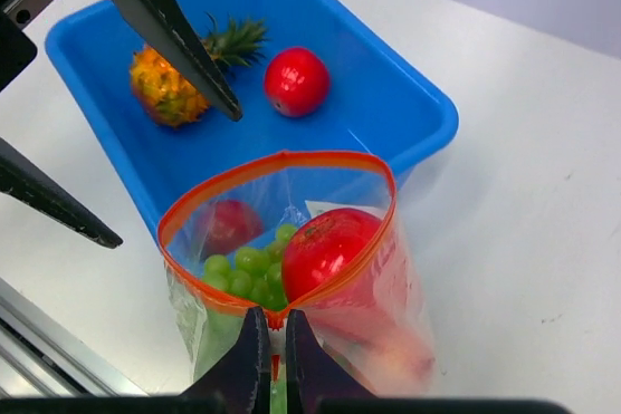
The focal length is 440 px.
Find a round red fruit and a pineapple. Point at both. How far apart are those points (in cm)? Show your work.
Round red fruit: at (295, 80), depth: about 51.9 cm
Pineapple: at (171, 87), depth: about 50.3 cm
Difference across the image: about 14.4 cm
Depth difference = 51.9 - 50.3 = 1.6 cm
Straight-line distance = sqrt(difference across the image^2 + depth difference^2) = sqrt(14.4^2 + 1.6^2) = 14.5 cm
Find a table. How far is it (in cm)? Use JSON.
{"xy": [527, 210], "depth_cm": 50.6}
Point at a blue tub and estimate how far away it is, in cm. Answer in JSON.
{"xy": [381, 82], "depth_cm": 47.3}
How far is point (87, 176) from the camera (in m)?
0.565
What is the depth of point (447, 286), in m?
0.476
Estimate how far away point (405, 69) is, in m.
0.439
